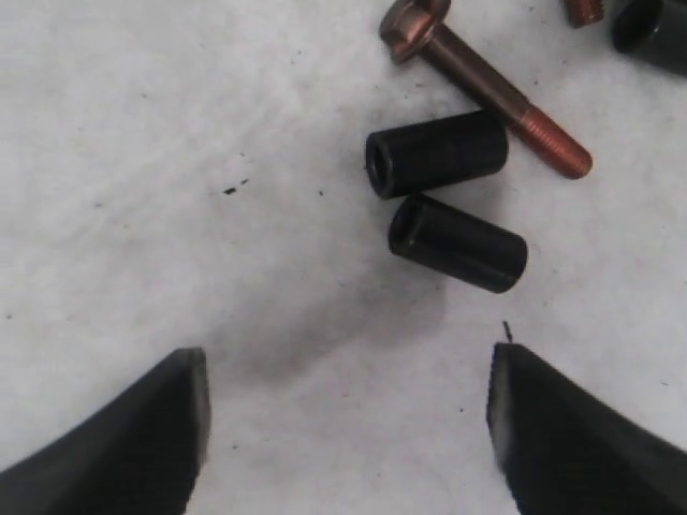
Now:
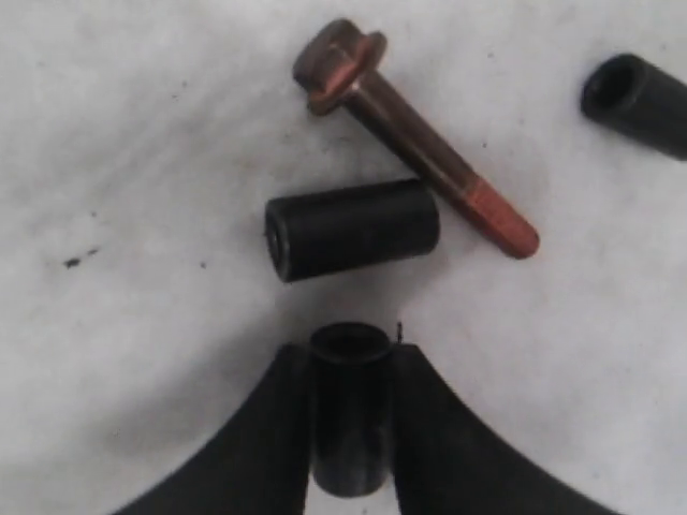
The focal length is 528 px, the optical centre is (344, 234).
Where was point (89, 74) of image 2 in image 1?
[234, 50]
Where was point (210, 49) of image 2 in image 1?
[316, 24]
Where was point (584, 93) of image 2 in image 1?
[615, 31]
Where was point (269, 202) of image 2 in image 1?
[369, 136]
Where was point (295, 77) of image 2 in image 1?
[381, 35]
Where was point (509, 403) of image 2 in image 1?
[581, 309]
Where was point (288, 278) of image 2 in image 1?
[389, 192]
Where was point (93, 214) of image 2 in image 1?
[241, 156]
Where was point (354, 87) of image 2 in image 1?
[428, 36]
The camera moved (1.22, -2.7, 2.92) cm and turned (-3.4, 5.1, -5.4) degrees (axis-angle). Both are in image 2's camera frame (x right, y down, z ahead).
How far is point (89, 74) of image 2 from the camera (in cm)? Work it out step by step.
In image 1: (234, 50)
Lens distortion: small
With the camera's turn undone = (234, 50) rotated by (3.4, -5.1, 5.4) degrees = (201, -3)
Parallax in x = 201 - 89 = 112 px
Pixels from centre = 201 - 344 = -143 px
Depth = (focal length · move right - pixels from centre · move ahead) / parallax = (528 · 1.22 - (-143) · 2.92) / 112 = (644.16 - (-417.56)) / 112 = 1061.72 / 112 = 9.5 cm
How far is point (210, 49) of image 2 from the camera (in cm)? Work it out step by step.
In image 1: (316, 24)
Lens distortion: small
With the camera's turn undone = (316, 24) rotated by (3.4, -5.1, 5.4) degrees = (289, -19)
Parallax in x = 289 - 210 = 79 px
Pixels from centre = 289 - 344 = -55 px
Depth = (focal length · move right - pixels from centre · move ahead) / parallax = (528 · 1.22 - (-55) · 2.92) / 79 = (644.16 - (-160.6)) / 79 = 804.76 / 79 = 10.2 cm
